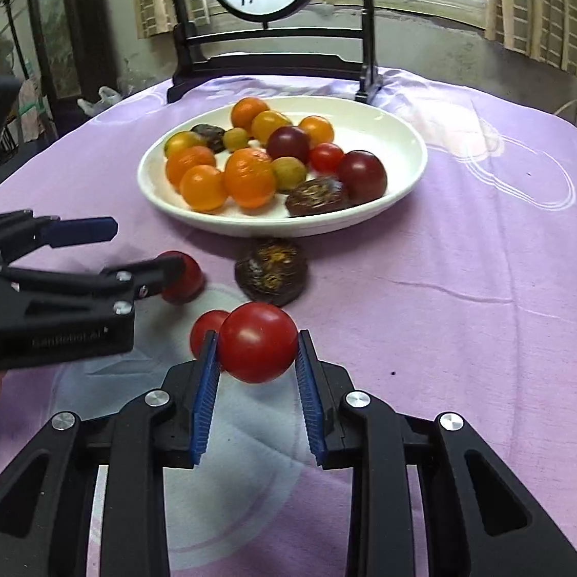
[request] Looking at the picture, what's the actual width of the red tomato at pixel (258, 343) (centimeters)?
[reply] I'd say 2.8 centimeters.
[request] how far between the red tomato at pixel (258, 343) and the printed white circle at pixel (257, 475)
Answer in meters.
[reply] Close to 0.071 meters.
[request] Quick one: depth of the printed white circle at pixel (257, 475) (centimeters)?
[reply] Approximately 11.9 centimeters.
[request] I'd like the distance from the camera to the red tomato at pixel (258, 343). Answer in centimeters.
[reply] 10.4 centimeters.
